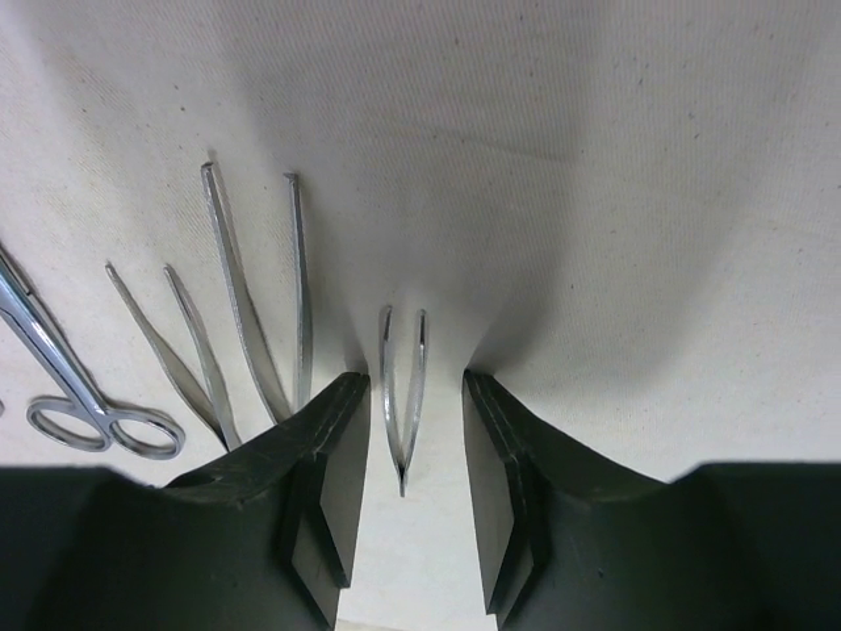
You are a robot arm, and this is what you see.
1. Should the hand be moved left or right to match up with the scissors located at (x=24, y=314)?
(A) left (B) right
(A)
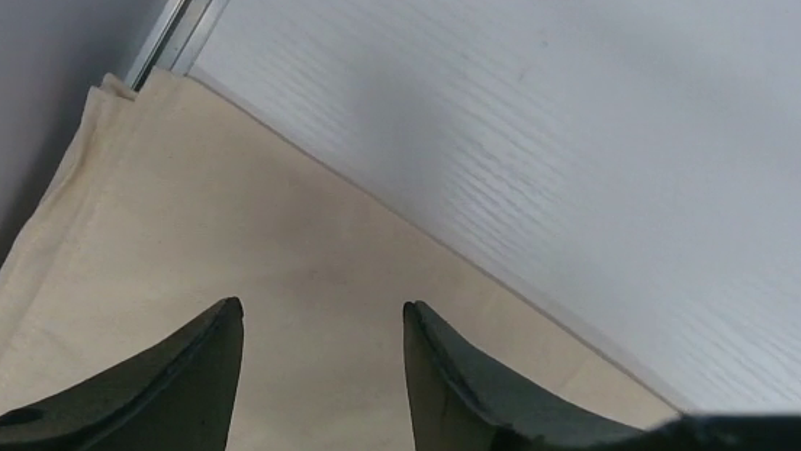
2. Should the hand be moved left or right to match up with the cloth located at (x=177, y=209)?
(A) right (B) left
(B)
